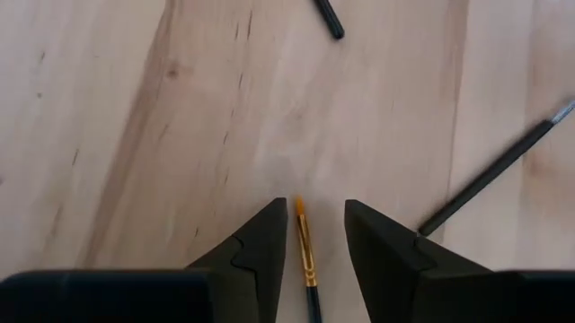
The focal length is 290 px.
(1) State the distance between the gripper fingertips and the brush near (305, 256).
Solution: 1.7 cm.
